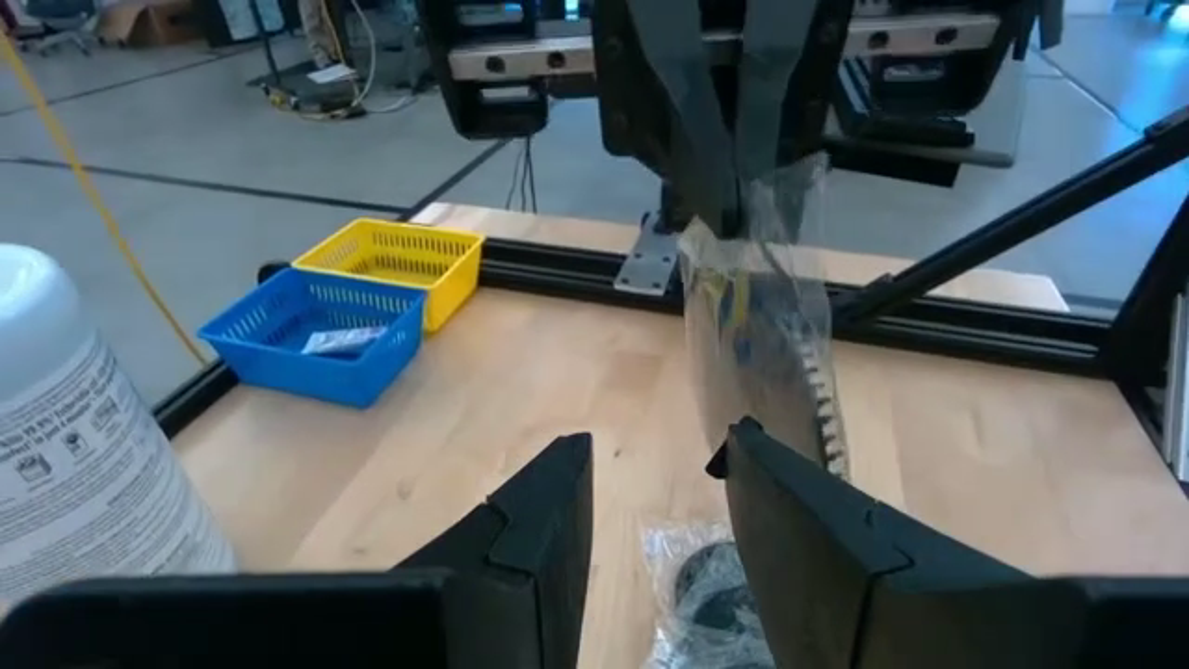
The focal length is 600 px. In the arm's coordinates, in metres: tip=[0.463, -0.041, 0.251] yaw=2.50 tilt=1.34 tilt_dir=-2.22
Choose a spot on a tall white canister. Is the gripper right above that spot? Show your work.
Tall white canister: pixel (104, 513)
Where the gripper would land: below the image
Gap right in the image ≈ -0.229 m
Gap up in the image ≈ 0.100 m
Image right, in the arm's axes = (cos(yaw), sin(yaw)) = (cos(2.50), sin(2.50)) = (-0.801, 0.598)
Image up, in the arm's axes = (-sin(yaw), cos(yaw)) = (-0.598, -0.801)
Move = gap right × image right + gap up × image up = -0.229 × (-0.801, 0.598) + 0.100 × (-0.598, -0.801) = (0.124, -0.217) m
Target = tip + move = (0.463, -0.041) + (0.124, -0.217) = (0.587, -0.258) m
Distance to move = √(0.124² + (-0.217)²) = 0.250 m
Lined up (within 0.02 m)? 0.250 ≥ 0.02, so no
